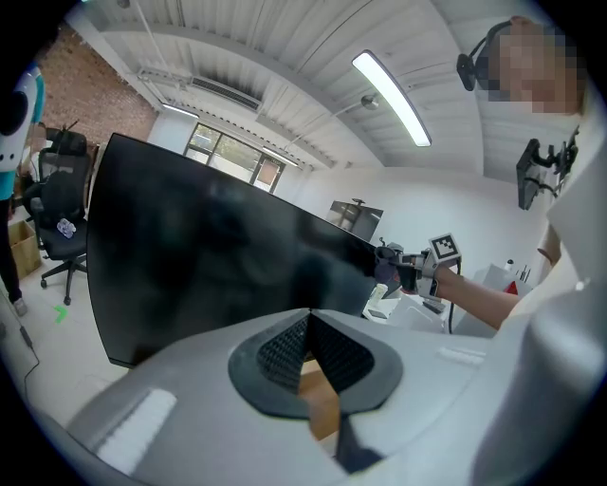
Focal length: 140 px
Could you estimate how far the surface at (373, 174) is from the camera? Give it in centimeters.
259.8
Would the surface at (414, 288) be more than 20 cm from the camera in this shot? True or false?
true
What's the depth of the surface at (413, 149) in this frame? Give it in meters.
1.730
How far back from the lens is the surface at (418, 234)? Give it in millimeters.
1688
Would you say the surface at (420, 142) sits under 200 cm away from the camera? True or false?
true
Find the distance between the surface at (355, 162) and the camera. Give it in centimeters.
319.0
